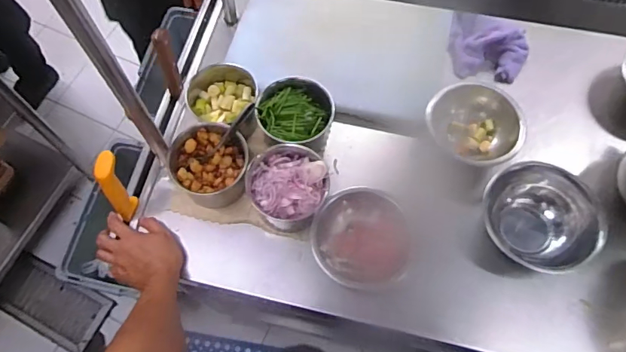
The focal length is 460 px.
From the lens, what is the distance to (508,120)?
31.49 inches

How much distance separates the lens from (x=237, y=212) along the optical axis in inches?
30.23

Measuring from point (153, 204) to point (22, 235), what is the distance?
1030 millimetres

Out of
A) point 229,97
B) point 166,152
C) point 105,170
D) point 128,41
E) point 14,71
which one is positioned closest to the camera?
point 105,170

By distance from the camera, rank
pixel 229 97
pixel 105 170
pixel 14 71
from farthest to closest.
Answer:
pixel 14 71
pixel 229 97
pixel 105 170

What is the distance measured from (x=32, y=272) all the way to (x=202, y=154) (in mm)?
1272

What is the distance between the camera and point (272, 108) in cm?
75.8

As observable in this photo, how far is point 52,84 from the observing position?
6.186 feet

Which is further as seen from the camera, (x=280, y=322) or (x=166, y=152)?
(x=280, y=322)

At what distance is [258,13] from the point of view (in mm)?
910

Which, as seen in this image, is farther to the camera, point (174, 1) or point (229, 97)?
point (174, 1)

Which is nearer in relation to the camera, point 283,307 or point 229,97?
point 229,97

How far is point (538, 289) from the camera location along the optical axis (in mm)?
806

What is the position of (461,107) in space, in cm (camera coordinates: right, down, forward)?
(25.0, -11.6, 79.5)

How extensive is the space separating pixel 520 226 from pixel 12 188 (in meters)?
1.60

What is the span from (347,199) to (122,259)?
0.37m

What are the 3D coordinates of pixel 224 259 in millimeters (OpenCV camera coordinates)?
(-143, 135, 734)

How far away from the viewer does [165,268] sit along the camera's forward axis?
65.7cm

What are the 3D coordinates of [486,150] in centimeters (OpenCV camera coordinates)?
(29.7, -4.4, 81.1)

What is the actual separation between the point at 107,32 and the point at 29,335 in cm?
107.4

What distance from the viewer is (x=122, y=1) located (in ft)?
4.69

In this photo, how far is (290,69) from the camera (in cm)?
93.9

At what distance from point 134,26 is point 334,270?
1162 mm
